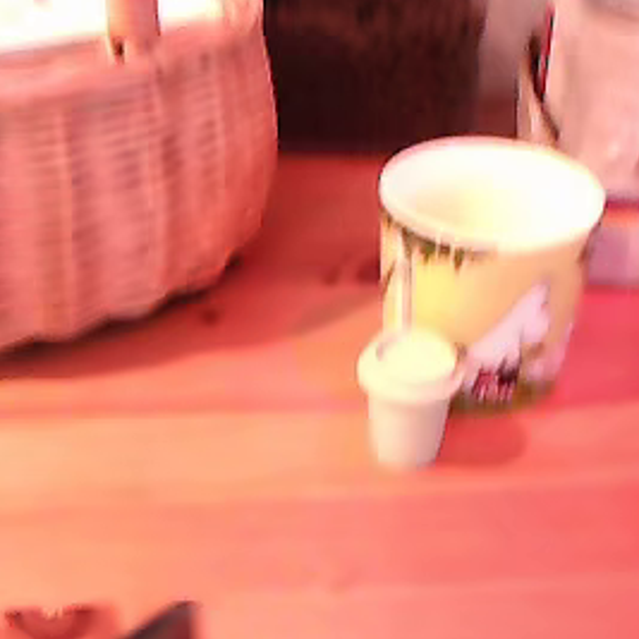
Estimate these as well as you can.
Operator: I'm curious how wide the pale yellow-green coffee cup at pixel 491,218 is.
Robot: 7.2 cm.
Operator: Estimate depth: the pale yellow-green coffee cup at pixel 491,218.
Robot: 43.7 cm.
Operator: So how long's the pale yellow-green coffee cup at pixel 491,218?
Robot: 10.6 cm.
